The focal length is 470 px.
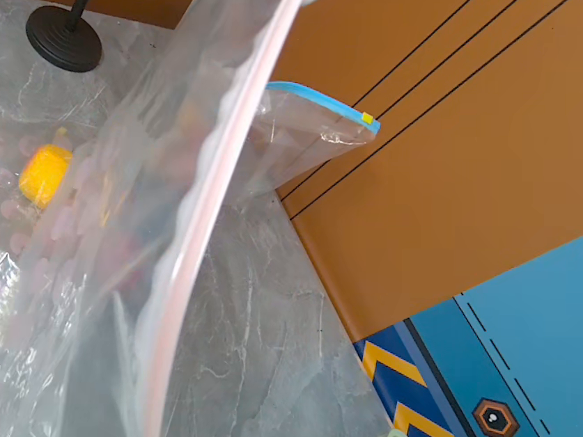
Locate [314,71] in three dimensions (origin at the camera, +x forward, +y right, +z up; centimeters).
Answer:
(78.0, 2.7, 21.8)

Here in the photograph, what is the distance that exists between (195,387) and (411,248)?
0.354 meters

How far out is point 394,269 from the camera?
0.725 m

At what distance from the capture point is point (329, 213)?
781mm

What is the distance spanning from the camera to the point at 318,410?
0.617 metres

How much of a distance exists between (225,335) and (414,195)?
31.3 centimetres

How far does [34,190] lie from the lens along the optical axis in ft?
1.440

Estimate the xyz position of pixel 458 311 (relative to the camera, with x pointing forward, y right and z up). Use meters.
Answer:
(0.681, 0.194, -0.108)

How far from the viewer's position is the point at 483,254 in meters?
0.661

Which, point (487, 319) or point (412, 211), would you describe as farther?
point (412, 211)

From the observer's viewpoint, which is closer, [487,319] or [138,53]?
[487,319]

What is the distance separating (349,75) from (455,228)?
0.820 feet

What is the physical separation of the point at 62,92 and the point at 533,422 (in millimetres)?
680

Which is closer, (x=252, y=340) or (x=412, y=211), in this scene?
(x=252, y=340)

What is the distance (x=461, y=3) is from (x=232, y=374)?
0.501 m

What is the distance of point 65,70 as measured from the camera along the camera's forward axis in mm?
599

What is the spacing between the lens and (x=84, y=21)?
657mm

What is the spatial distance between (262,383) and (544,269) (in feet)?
1.090

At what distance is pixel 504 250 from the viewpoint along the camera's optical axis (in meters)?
0.647

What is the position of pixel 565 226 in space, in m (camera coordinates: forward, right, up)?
(0.612, 0.275, -0.007)

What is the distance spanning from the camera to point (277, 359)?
610 mm
